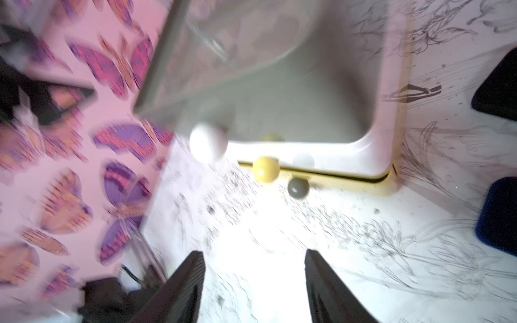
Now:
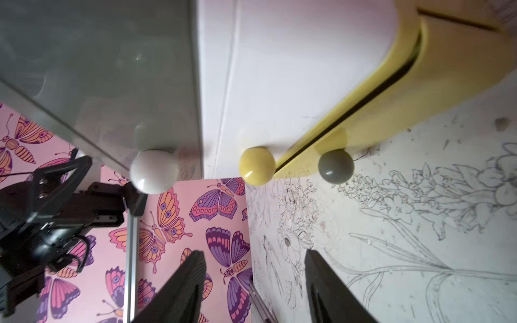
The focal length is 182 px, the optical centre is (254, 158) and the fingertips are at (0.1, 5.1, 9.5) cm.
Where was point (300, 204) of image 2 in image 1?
[242, 190]
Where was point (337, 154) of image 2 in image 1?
[304, 183]
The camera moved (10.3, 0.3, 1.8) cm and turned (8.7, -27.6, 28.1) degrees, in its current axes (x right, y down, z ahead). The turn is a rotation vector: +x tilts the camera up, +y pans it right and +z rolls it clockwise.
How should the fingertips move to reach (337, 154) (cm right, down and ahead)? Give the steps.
Same point in image 1: (304, 183)
Lens distortion: small
Corrected for the turn = (304, 183) rotated by (-8.7, 27.6, -28.1) degrees = (440, 161)
Shift in x = 440 - 337 = 103 px
Pixels from centre = 440 - 254 = 186 px
Depth = (focal length × move right - pixels from centre × move ahead) / shift = (182 × 10.3 - 186 × 1.8) / 103 = (1874.6 - 334.8) / 103 = 1539.8 / 103 = 14.9 cm
Right of the camera = (x - centre x) × depth / focal length = (337 - 254) × 14.9 / 182 = 6.8 cm
Down from the camera = (y - centre y) × depth / focal length = (154 - 158) × 14.9 / 182 = -0.3 cm
From the fingertips = (right, down, depth) - fingertips = (6.8, -0.3, 14.9) - (0.1, 5.1, 9.5) = (6.7, -5.4, 5.4) cm
Between the fingers? no
